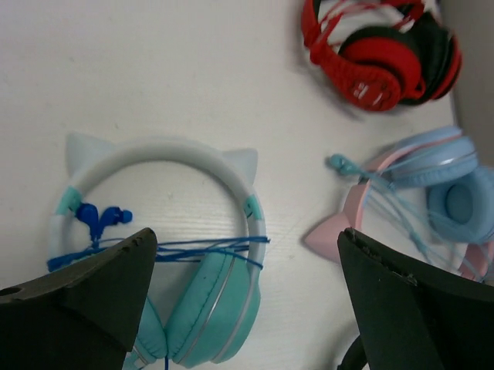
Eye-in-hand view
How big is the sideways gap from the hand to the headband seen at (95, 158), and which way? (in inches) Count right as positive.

-5.2

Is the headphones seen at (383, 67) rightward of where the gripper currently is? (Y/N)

Y

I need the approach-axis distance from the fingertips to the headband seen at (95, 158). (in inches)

4.5

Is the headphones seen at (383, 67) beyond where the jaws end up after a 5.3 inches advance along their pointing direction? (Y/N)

Y

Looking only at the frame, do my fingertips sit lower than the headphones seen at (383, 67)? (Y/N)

Y

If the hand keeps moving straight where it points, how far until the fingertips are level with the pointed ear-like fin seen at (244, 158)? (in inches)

5.7

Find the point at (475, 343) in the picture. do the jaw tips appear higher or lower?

higher

